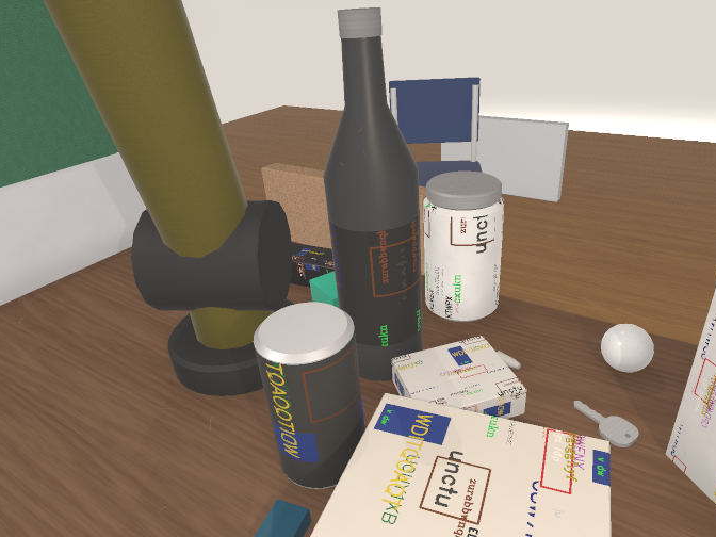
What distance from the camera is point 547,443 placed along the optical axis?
1.009ft

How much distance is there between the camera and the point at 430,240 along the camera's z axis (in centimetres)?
50.1

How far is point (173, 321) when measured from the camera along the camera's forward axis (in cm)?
58.1

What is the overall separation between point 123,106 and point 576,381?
1.345ft

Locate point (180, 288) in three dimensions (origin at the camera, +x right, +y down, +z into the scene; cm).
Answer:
(-14.5, 1.6, 42.7)

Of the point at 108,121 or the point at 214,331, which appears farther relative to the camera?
the point at 214,331

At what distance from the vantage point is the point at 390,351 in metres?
0.446

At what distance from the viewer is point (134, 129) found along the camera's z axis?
0.339m

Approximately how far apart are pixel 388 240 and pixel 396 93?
2.136 m

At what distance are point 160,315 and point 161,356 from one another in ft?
0.264

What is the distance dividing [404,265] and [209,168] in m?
0.165

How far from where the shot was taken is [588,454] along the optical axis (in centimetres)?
29.8

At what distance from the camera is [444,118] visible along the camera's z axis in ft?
7.862

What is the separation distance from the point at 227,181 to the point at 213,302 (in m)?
0.105

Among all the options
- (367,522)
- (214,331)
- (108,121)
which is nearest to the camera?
(367,522)

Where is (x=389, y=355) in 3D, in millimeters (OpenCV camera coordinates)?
(28, 77, 448)

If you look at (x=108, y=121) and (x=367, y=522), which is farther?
(x=108, y=121)

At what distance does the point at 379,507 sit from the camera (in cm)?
28.2

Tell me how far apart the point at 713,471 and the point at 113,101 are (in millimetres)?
454

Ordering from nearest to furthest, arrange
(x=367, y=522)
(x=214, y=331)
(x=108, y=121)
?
(x=367, y=522), (x=108, y=121), (x=214, y=331)

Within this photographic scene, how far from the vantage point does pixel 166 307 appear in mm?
453

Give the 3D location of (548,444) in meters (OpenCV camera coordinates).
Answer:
(0.118, 0.109, 0.307)
